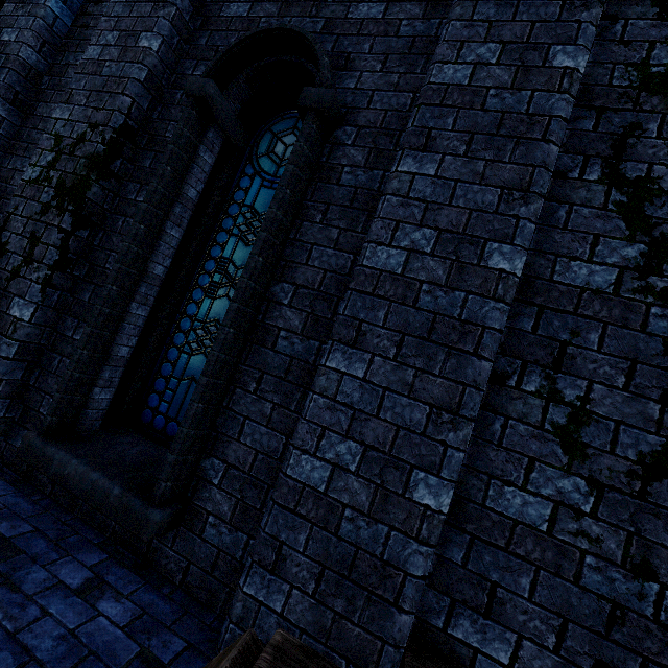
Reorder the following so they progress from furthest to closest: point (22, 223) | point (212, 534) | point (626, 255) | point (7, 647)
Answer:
point (22, 223) → point (212, 534) → point (626, 255) → point (7, 647)

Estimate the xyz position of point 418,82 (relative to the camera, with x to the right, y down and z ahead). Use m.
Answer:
(0.71, -2.13, 2.84)

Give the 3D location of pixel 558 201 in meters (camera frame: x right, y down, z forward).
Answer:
(1.59, -0.93, 2.36)

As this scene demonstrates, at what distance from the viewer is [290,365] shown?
262 centimetres

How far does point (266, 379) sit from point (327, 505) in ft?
3.40

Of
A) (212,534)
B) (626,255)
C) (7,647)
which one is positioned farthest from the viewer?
(212,534)

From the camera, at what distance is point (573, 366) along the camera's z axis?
2.13 meters

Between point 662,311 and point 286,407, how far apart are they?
2.54 m

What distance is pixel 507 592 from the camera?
1.98 m

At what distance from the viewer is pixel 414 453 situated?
2.00 metres

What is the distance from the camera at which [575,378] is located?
83.3 inches

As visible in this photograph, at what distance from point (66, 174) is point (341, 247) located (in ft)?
9.63

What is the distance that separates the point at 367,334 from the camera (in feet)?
7.27

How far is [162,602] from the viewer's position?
7.57ft

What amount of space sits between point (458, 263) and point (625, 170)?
4.49 feet

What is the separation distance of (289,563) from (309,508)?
34 centimetres

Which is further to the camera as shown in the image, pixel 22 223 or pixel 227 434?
pixel 22 223

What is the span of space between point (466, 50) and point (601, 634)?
12.5ft

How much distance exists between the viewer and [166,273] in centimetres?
336

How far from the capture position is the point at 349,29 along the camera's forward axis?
315 cm

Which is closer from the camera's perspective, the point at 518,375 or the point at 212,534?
the point at 518,375

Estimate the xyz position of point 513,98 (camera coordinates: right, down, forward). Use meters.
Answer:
(1.23, -1.61, 2.29)
